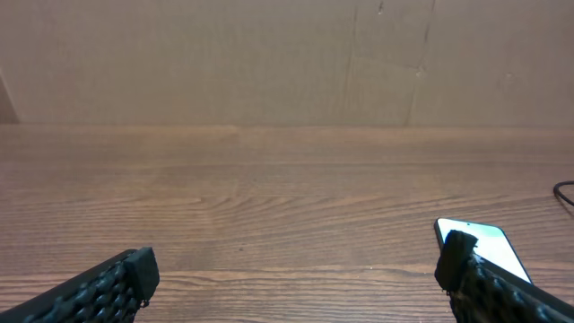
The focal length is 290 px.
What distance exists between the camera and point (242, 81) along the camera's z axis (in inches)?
22.74

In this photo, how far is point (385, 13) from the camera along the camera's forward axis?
533mm

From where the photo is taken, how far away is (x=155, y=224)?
34.6 centimetres

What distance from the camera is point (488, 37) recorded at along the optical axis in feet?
1.843

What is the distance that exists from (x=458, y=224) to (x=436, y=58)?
14.65 inches

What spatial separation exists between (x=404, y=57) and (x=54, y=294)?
62.8 centimetres

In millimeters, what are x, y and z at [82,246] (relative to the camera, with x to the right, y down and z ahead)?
(-223, 91, 314)

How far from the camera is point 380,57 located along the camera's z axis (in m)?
0.570

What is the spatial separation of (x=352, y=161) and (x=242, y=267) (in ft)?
0.893

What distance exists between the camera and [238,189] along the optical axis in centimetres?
41.3

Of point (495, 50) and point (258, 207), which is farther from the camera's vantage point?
point (495, 50)

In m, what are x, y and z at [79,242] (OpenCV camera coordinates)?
(-0.230, 0.089, 0.319)

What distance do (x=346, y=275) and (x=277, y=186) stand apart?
0.171m

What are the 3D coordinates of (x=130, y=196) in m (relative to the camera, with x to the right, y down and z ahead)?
(-0.212, 0.047, 0.391)

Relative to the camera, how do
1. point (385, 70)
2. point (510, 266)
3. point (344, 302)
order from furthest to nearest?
point (385, 70) > point (510, 266) > point (344, 302)

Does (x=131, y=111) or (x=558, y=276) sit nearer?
(x=558, y=276)

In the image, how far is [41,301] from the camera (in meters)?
0.062

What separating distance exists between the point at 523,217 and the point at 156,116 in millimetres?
645

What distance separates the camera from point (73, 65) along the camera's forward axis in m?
0.548

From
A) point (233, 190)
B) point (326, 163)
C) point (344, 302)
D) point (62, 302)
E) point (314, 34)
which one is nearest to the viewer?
point (62, 302)

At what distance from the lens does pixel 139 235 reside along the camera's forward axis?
1.086 feet

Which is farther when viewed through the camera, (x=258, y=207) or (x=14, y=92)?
(x=14, y=92)

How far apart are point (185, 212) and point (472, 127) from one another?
2.028 ft
